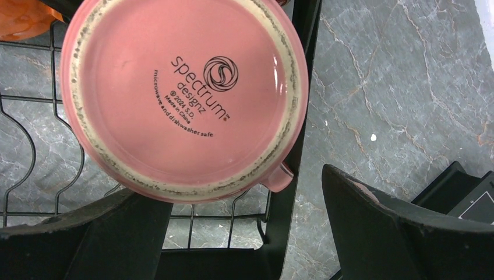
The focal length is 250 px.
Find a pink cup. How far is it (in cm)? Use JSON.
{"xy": [184, 81], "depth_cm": 8.6}
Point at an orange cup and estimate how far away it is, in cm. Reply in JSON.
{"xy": [28, 17], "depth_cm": 15.2}
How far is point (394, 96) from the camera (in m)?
0.252
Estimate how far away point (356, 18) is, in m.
0.232
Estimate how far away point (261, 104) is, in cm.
9.1
